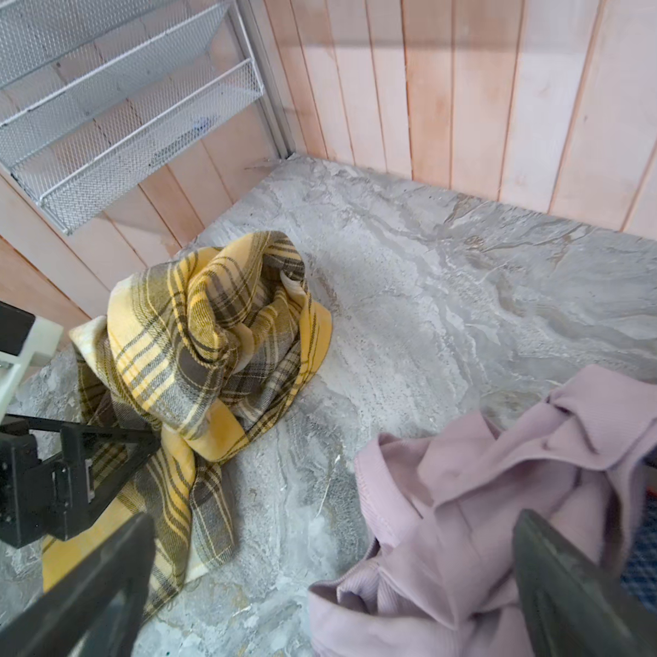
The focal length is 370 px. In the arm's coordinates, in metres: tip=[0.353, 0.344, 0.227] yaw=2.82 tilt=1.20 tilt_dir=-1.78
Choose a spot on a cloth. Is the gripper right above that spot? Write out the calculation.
Cloth: pixel (428, 596)
Where the gripper would land: (395, 599)
Gap right in the picture ~ 0.017 m
Gap up in the picture ~ -0.002 m
Picture right, in the arm's axes = (cos(yaw), sin(yaw)) = (cos(2.82), sin(2.82)) = (-0.949, 0.316)
Picture up, in the arm's axes = (-sin(yaw), cos(yaw)) = (-0.316, -0.949)
Move = gap right * picture right + gap up * picture up = 0.017 * (-0.949, 0.316) + (-0.002) * (-0.316, -0.949) = (-0.016, 0.007) m
Target = tip + move = (0.353, 0.344) + (-0.016, 0.007) = (0.337, 0.351) m
Distance to move = sqrt((-0.016)**2 + 0.007**2) = 0.017 m
Lined up (within 0.02 m)? 0.017 < 0.02, so yes
